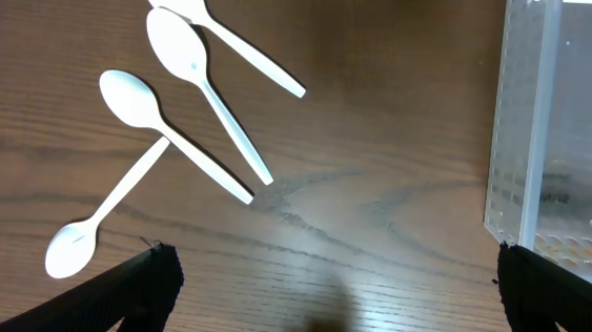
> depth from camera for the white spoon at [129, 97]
29cm
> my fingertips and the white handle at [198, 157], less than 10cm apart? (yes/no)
no
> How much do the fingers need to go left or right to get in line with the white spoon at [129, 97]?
17cm left
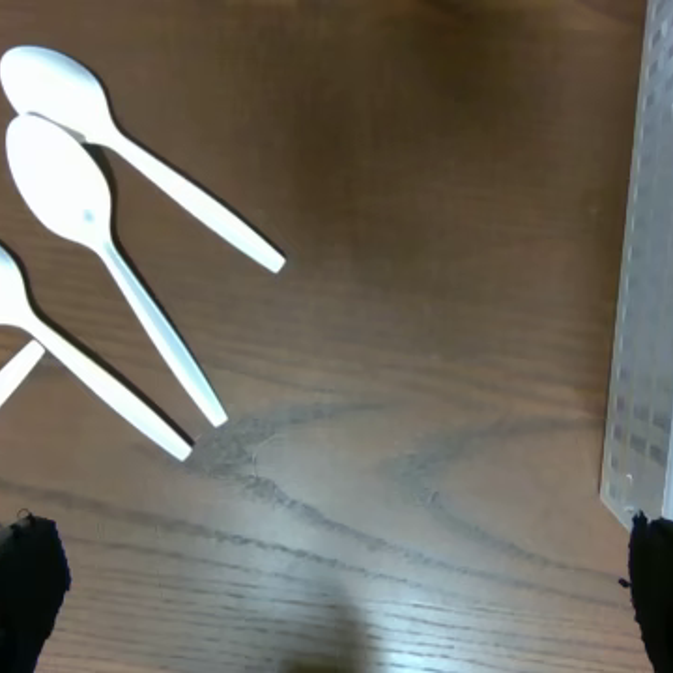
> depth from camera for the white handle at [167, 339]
29cm
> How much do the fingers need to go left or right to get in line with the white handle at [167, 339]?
8cm left
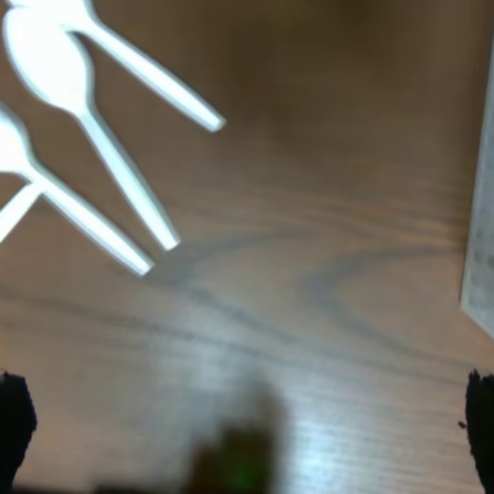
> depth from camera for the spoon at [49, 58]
28cm
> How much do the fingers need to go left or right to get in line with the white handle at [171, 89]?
4cm left
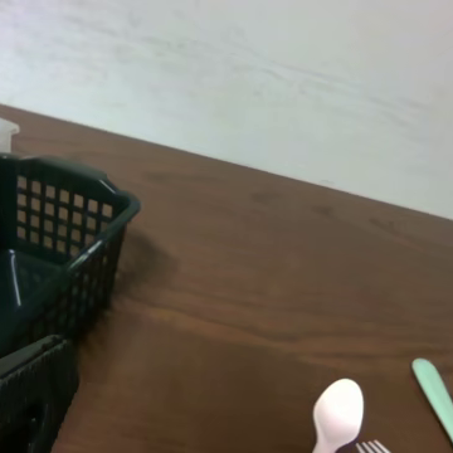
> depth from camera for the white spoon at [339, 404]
28cm
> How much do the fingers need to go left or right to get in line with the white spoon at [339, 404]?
5cm right
